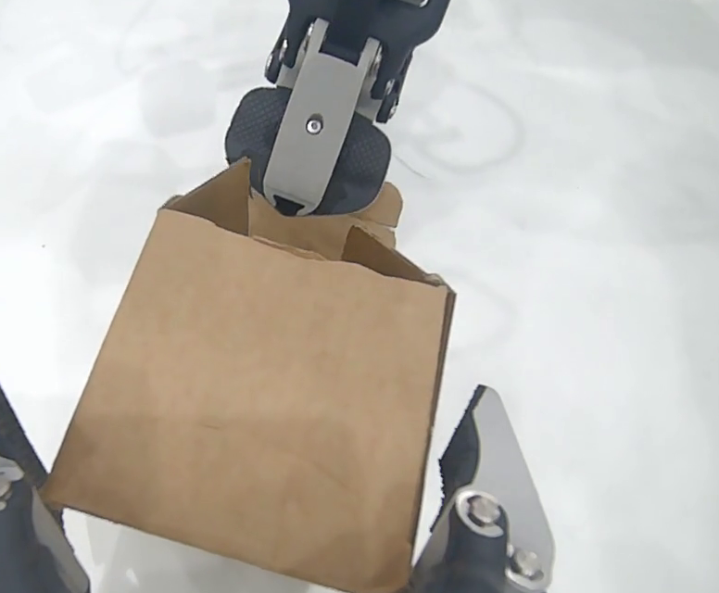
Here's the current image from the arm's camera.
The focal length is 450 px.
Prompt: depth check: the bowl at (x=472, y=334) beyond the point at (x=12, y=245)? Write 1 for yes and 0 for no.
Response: bowl not visible

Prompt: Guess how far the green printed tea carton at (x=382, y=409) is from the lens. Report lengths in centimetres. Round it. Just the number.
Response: no green printed tea carton in view

Prompt: Checking: how far is the carton at (x=275, y=334) from my camera right now? Report lengths in centimetres. Round it. Just the number.
Response: 10

